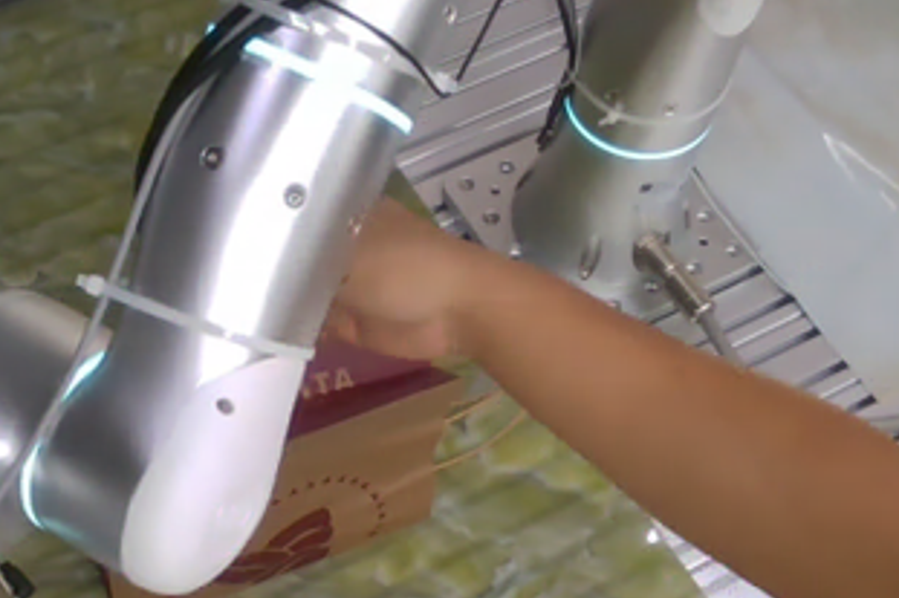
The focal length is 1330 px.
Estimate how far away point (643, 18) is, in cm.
98.0
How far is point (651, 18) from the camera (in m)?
0.974
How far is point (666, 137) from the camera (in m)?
1.067
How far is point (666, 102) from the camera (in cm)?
103.2
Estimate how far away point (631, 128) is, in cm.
106.1
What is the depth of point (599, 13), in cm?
102.1
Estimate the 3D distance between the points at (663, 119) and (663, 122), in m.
0.003
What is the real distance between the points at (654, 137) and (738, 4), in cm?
14.0
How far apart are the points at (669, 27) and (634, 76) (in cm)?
5.4
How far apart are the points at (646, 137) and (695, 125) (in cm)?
4.1
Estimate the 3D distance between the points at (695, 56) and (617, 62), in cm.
5.9
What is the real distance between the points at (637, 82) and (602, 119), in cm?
5.3
